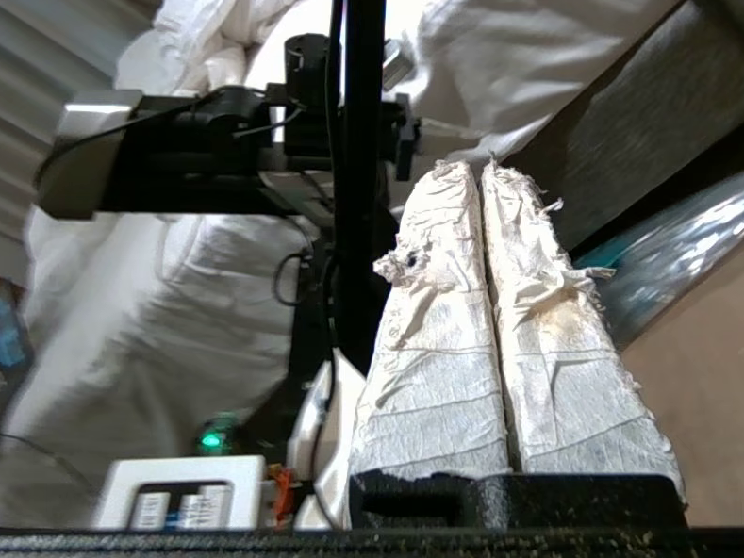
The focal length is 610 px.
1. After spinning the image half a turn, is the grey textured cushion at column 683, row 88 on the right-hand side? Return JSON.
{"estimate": "no"}
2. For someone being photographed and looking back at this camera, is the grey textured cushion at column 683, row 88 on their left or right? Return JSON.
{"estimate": "left"}
